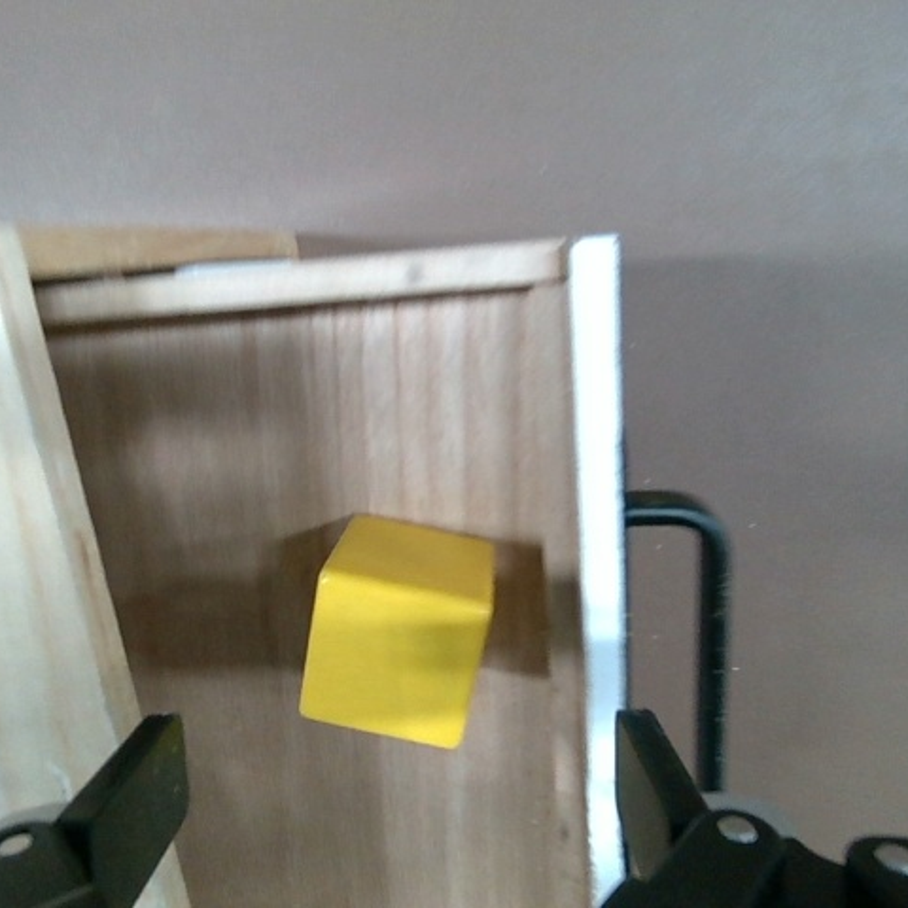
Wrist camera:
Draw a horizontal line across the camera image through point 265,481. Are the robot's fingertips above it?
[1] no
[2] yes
1

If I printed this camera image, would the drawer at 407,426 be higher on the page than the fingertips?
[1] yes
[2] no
1

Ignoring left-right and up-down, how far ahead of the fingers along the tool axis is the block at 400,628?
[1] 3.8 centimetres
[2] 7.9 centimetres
1

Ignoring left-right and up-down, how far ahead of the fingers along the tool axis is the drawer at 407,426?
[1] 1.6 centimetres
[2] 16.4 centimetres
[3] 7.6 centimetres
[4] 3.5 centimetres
3

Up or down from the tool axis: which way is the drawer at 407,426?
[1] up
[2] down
1

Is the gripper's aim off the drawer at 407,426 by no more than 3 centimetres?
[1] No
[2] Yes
1

